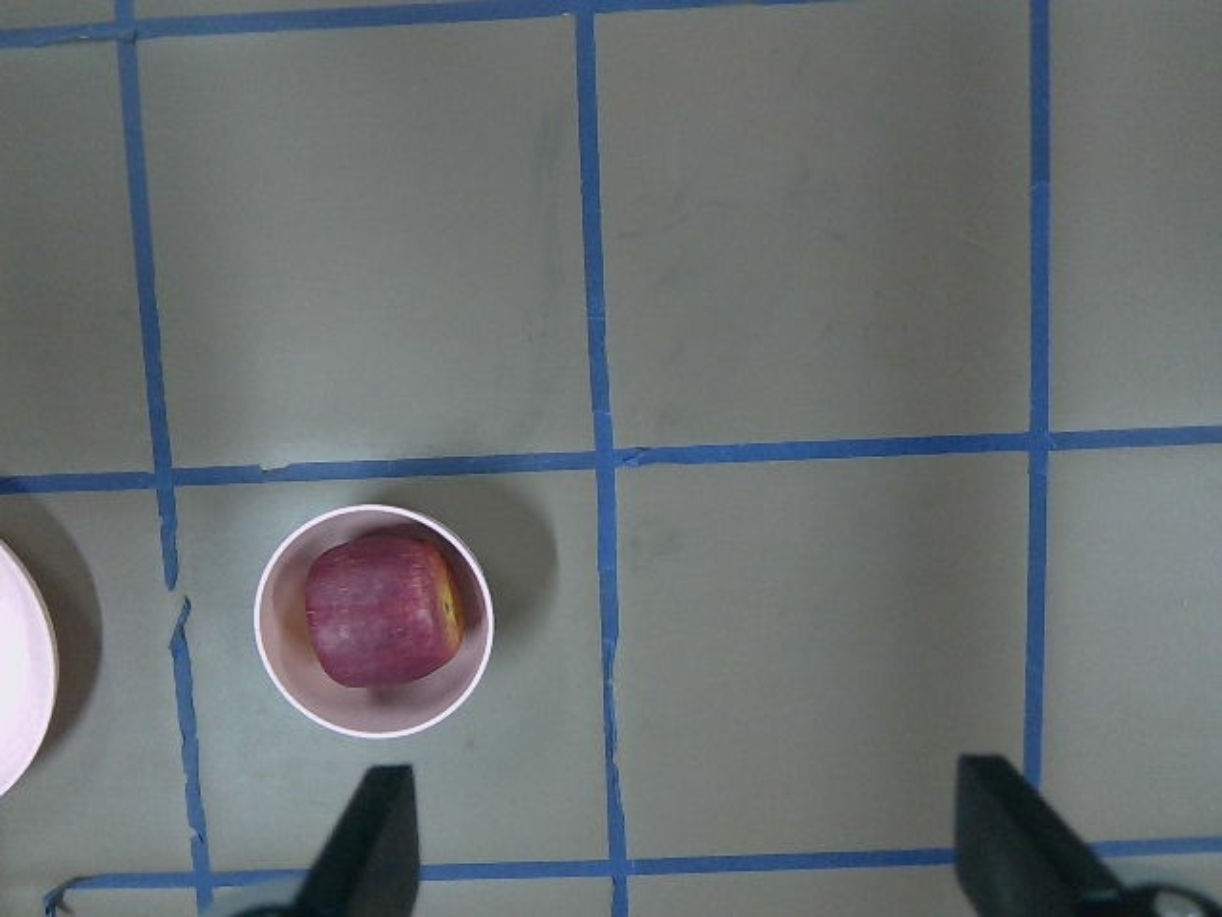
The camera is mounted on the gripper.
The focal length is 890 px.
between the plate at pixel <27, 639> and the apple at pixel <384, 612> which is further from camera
The plate.
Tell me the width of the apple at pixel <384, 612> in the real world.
Around 73mm.
